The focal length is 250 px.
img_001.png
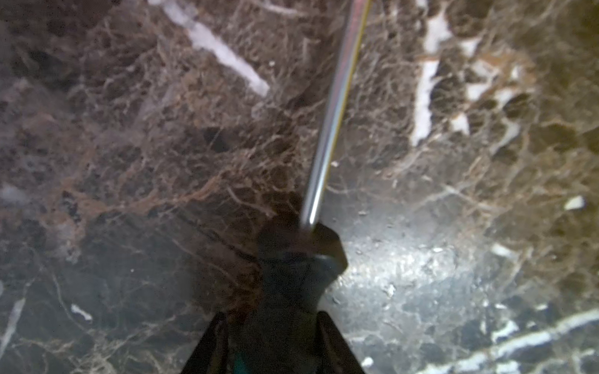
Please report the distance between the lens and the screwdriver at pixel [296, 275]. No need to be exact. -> 8 cm
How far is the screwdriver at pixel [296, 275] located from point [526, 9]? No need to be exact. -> 11 cm
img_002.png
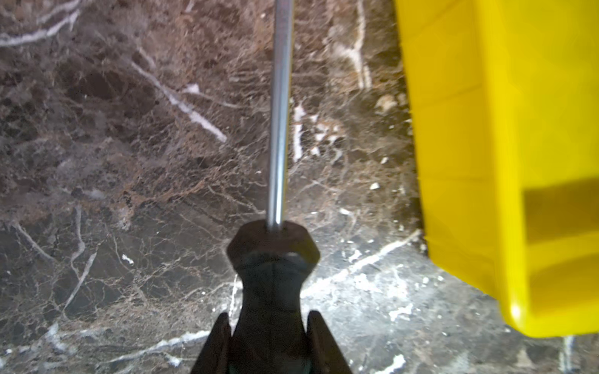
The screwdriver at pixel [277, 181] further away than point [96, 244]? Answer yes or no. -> no
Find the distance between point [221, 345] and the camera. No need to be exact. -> 7 cm
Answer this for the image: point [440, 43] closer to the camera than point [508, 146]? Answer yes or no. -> no
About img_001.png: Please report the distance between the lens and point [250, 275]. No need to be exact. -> 10 cm
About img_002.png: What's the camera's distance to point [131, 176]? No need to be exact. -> 17 cm
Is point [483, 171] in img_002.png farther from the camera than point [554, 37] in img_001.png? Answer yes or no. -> yes
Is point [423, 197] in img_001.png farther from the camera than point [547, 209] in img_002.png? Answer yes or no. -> no
